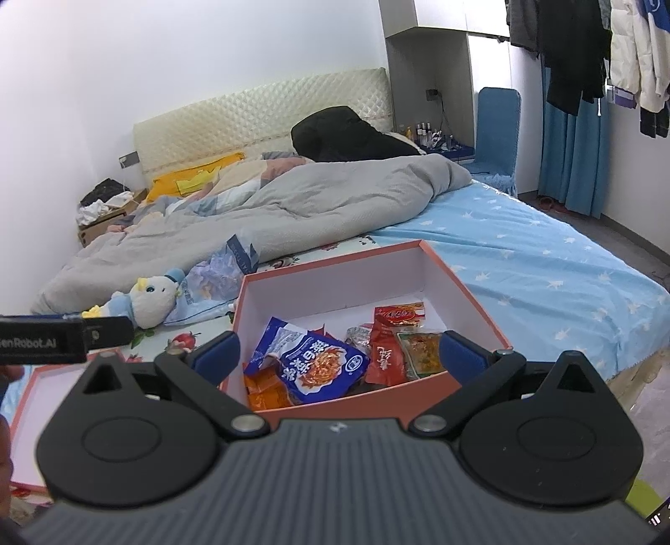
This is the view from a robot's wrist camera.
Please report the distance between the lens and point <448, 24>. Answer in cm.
roughly 140.1 cm
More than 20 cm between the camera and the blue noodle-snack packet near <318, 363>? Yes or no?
yes
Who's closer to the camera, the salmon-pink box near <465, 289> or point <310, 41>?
the salmon-pink box near <465, 289>
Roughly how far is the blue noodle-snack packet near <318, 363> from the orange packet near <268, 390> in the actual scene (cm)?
roughly 8.2 cm
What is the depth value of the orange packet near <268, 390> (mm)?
roughly 399 mm
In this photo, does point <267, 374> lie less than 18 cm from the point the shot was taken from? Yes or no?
no
